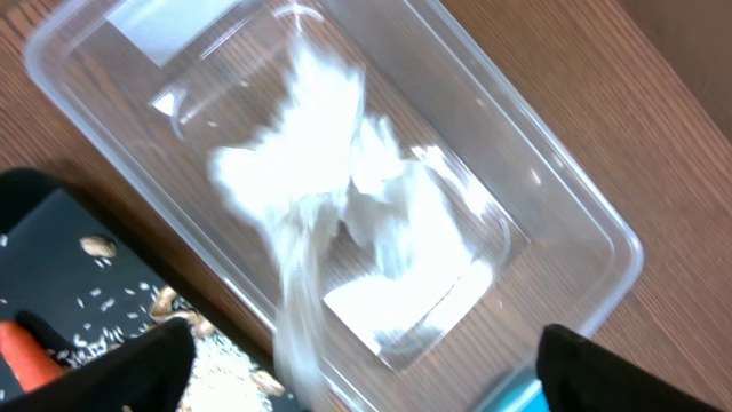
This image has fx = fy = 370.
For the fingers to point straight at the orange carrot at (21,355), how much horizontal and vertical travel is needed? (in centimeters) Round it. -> 24 centimeters left, then 14 centimeters down
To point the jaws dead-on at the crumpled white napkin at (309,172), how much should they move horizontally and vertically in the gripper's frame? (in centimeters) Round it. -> 5 centimeters left, then 3 centimeters down
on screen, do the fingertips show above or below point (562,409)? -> above
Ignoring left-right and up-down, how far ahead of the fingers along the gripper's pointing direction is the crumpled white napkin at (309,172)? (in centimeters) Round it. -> 20 centimeters
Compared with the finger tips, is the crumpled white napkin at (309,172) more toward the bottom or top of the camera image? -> top
